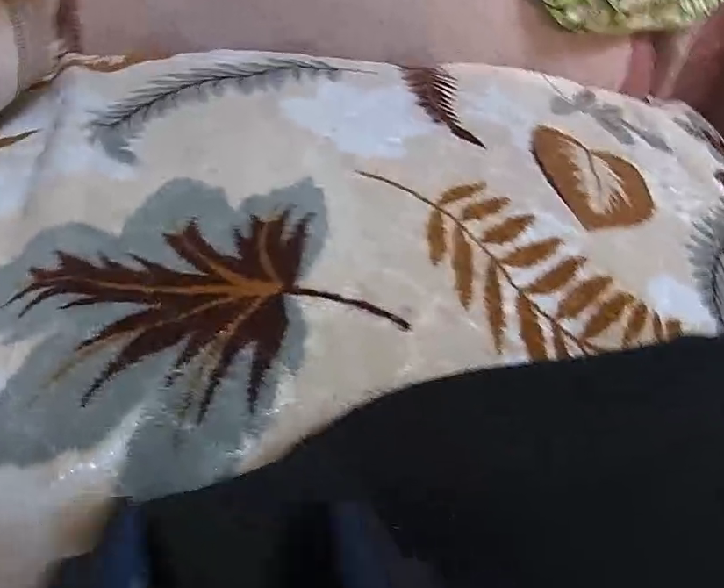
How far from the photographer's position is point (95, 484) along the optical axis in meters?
0.106

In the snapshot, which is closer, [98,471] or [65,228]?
[98,471]

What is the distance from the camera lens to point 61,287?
14.6cm

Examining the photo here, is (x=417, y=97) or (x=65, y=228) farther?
(x=417, y=97)

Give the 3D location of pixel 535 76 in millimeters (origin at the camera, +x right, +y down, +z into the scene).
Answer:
(172, -205, 468)

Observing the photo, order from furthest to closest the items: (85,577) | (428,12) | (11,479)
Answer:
(428,12), (11,479), (85,577)

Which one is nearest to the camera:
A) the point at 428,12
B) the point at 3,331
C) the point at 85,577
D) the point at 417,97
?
the point at 85,577

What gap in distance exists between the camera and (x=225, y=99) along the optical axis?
273 mm

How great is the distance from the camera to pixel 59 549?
93 mm

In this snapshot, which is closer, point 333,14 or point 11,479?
point 11,479

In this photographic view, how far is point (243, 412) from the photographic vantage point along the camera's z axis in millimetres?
136

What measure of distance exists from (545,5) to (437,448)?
0.453 metres

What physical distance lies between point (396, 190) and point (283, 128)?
0.066 meters

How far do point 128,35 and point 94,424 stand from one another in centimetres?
32.0

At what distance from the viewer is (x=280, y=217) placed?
0.201 metres

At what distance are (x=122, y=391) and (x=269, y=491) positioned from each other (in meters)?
0.046

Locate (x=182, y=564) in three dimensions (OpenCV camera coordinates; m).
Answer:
(-0.037, 0.058, 0.101)

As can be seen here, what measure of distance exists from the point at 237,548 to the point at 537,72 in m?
0.493

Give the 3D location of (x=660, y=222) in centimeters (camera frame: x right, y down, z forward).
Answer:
(20.0, -5.3, 31.9)

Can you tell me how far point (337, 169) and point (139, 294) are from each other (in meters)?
0.116

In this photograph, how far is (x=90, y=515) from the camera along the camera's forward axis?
10.1cm

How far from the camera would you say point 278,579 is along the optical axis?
103 millimetres

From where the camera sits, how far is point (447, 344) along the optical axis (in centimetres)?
17.5
